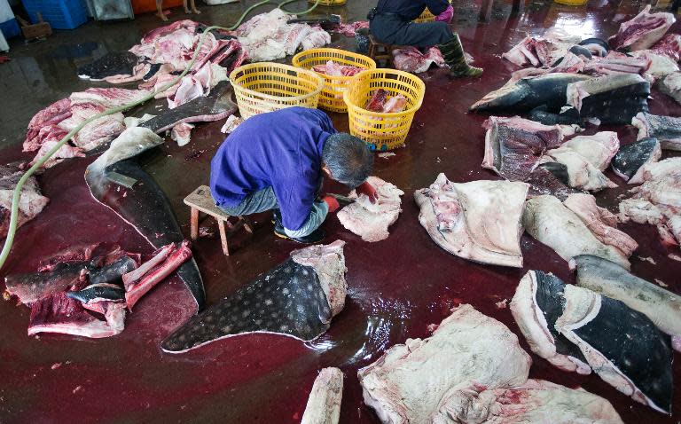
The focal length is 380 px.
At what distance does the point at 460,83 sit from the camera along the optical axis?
556cm

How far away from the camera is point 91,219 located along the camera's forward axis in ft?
10.9

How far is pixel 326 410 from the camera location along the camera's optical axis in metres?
1.99

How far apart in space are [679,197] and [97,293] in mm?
4757

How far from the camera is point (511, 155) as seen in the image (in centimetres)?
388

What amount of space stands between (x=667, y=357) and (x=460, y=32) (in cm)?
654

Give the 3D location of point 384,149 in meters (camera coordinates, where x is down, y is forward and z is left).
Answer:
(-0.69, 4.14, -0.48)

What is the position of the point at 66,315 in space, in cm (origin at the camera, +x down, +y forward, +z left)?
(70, 255, 185)

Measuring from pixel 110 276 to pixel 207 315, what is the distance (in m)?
0.82

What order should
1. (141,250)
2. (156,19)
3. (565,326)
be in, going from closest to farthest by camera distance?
(565,326)
(141,250)
(156,19)

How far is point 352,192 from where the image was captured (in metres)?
3.50

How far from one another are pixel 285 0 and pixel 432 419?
8741 mm

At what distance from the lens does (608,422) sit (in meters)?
1.77

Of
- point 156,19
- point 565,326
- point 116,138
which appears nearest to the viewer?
point 565,326

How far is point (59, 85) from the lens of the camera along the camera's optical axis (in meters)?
5.13

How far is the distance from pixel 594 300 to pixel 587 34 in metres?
7.21

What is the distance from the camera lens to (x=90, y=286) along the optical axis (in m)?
2.62

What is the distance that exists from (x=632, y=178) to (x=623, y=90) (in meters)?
1.26

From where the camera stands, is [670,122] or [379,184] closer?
[379,184]

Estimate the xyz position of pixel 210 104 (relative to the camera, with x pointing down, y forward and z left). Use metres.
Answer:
(-1.32, 4.61, 1.59)

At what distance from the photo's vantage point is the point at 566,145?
4062mm

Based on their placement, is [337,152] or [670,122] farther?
[670,122]

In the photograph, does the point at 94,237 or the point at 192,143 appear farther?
the point at 192,143
